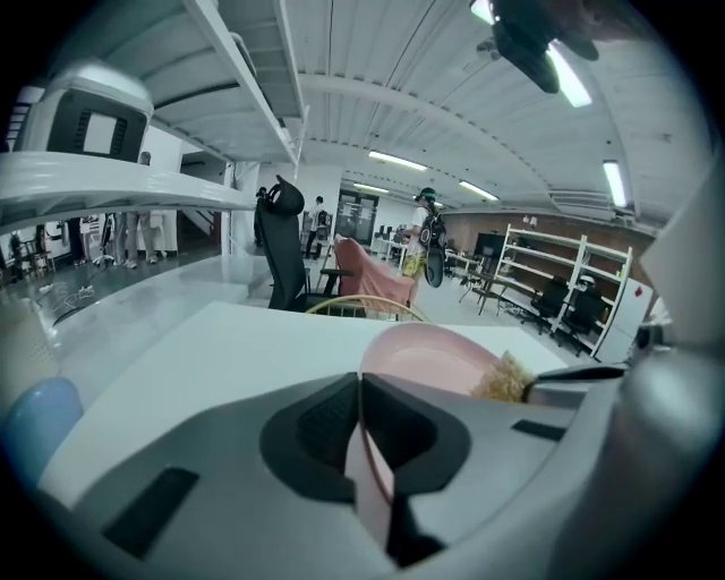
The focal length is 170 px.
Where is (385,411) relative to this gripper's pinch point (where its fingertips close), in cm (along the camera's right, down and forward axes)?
(0.6, 1.2, -2.8)

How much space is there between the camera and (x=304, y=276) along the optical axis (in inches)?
43.04

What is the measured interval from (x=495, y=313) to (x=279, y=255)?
3784 millimetres

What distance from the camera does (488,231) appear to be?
14.313ft

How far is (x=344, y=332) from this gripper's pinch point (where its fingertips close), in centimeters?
18.1

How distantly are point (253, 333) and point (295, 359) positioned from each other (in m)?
0.089

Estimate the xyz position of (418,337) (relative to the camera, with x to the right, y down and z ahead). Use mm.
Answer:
(63, 50, 179)

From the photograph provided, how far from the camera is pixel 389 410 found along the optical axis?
3.14 inches

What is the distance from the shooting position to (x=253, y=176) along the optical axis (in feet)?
4.000

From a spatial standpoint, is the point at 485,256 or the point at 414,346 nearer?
the point at 414,346

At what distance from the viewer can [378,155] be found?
2777 mm

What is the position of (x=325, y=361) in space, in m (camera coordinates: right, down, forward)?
(-0.047, 0.096, 0.219)

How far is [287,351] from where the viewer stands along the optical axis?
22.3 cm

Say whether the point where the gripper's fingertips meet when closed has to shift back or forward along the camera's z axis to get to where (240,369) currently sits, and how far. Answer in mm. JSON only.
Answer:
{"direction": "forward", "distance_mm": 65}

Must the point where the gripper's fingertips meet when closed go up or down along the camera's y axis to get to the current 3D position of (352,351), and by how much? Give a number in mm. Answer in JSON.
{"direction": "down", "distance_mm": 37}

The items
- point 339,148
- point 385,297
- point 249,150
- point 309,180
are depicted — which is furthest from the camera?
point 309,180

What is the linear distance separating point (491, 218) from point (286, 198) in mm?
5886

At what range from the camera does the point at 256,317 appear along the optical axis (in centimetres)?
27.8

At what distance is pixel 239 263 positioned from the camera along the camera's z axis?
1.069 meters

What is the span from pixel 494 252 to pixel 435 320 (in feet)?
12.483

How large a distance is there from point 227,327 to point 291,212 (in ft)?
2.683

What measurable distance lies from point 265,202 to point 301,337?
25.87 inches

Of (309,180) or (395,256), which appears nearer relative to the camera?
(309,180)

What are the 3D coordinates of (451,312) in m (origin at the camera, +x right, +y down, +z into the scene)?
(1.469, 0.341, 2.584)

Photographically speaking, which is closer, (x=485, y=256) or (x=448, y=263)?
(x=485, y=256)

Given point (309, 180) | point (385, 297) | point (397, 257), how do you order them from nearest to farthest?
point (385, 297) → point (309, 180) → point (397, 257)

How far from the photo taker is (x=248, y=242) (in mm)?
1461
